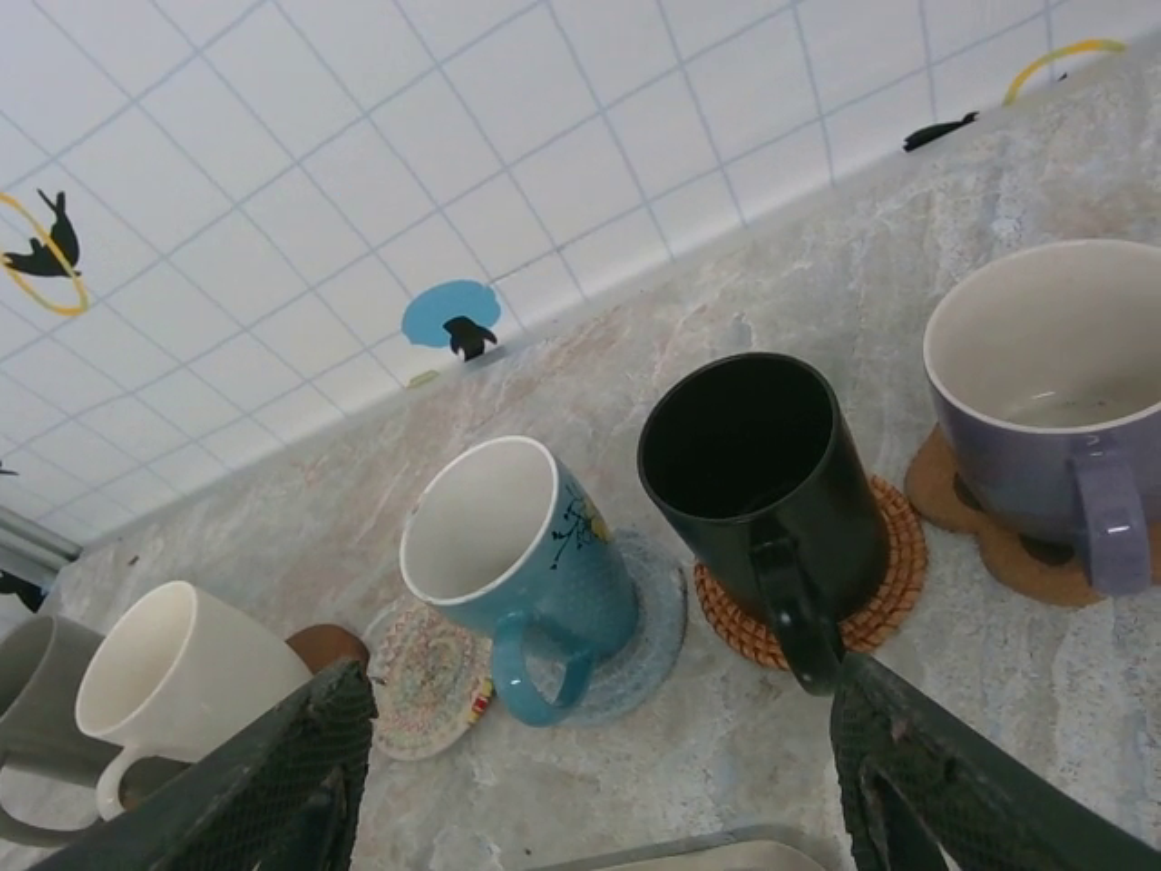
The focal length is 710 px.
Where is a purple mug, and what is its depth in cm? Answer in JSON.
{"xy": [1053, 381], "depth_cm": 30.0}
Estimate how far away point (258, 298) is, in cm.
57.8
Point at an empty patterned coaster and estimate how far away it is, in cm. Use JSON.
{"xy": [414, 686], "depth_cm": 40.1}
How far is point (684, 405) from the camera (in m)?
0.301
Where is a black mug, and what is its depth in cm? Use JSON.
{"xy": [771, 472], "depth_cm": 33.2}
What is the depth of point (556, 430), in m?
0.484
